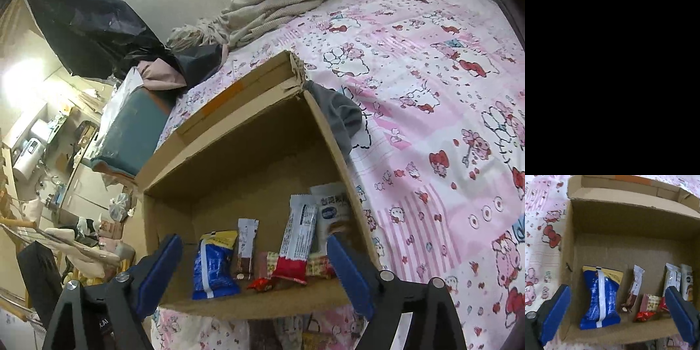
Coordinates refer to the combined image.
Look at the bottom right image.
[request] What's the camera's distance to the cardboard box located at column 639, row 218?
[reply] 0.218m
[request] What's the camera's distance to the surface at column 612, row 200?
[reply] 0.179m
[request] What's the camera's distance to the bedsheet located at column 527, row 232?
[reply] 0.277m
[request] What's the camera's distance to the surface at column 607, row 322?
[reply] 0.208m
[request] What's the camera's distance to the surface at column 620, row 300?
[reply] 0.244m
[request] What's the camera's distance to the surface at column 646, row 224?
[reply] 0.234m
